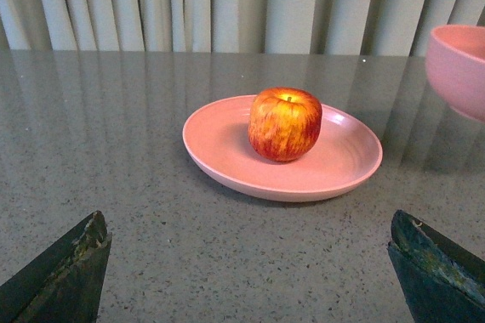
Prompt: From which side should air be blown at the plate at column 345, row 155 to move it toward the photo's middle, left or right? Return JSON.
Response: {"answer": "right"}

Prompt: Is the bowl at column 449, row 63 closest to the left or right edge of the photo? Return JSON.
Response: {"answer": "right"}

